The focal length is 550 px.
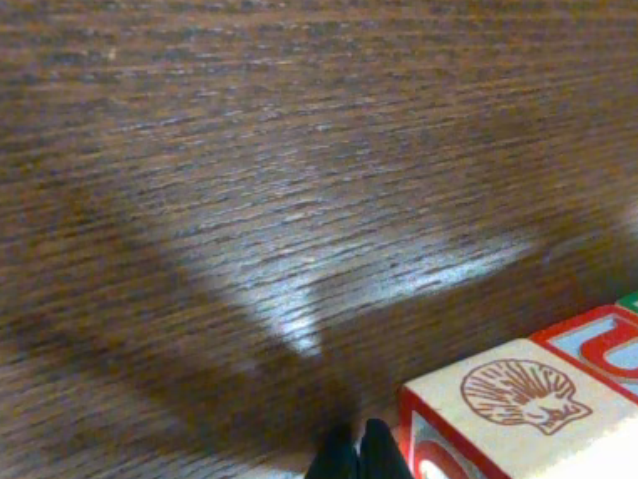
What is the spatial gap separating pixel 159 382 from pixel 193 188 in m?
0.027

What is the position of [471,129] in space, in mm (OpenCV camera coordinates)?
(25, -18, 87)

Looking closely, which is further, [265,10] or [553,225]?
[553,225]

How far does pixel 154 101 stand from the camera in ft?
0.212

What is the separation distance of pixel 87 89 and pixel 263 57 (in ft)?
0.068

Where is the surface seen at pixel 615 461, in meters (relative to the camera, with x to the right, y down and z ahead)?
(0.048, 0.036, 0.084)

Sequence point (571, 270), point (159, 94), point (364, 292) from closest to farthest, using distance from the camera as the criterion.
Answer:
point (159, 94), point (364, 292), point (571, 270)

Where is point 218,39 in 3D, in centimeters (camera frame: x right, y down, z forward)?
(-1.2, -2.3, 6.6)

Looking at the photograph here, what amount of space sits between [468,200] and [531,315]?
3.5 centimetres

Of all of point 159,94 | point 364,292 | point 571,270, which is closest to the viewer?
point 159,94

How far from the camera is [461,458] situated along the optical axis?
8.5 cm

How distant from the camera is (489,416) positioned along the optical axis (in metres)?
0.088

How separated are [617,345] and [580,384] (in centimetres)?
1.8

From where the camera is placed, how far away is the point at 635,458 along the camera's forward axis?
0.284ft

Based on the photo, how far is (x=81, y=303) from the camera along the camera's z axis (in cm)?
6.8

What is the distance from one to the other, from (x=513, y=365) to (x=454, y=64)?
2.23 inches

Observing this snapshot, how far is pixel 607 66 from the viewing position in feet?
0.321

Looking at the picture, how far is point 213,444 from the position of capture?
0.083 metres

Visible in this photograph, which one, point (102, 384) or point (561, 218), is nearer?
point (102, 384)

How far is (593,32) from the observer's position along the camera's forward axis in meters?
0.094

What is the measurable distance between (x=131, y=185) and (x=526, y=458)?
68mm

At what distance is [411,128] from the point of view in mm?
82

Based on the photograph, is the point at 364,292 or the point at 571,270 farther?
the point at 571,270
